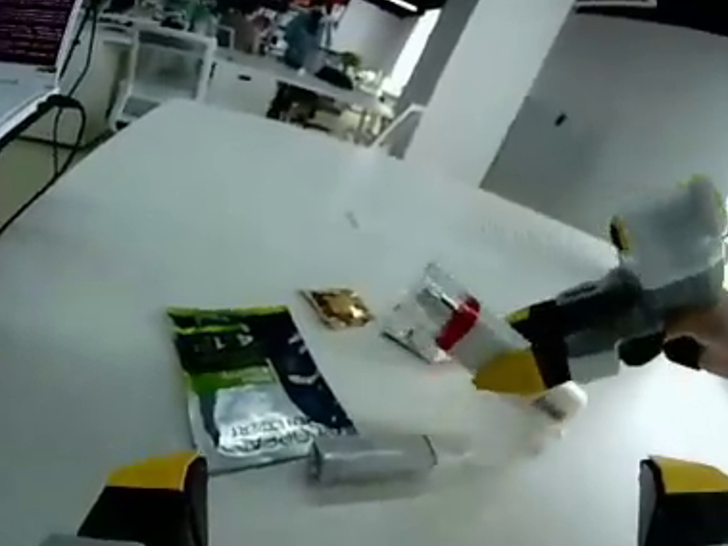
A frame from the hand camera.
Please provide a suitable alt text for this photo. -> A robotic gripper with yellow and black fingers reaches over a white table holding several small packages in an office.
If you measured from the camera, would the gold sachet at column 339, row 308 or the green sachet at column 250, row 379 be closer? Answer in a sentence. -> Of the gold sachet at column 339, row 308 and the green sachet at column 250, row 379, the camera is closer to the green sachet.
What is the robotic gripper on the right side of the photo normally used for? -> It is normally used for grasping and moving objects.
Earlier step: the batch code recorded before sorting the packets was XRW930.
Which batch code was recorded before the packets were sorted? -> The batch code recorded before sorting was XRW930.
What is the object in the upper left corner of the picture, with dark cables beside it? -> A screen displaying text
